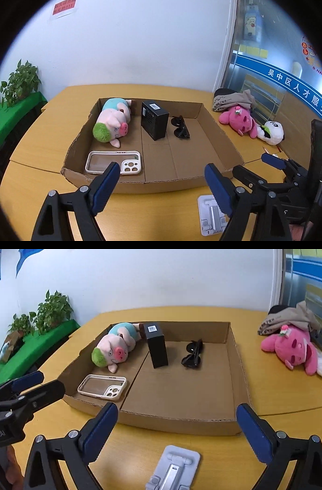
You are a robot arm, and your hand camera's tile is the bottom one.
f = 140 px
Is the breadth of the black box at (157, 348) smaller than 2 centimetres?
no
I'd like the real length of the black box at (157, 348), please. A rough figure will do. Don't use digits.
thirteen centimetres
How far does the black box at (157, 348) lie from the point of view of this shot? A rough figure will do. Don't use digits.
thirty-six centimetres
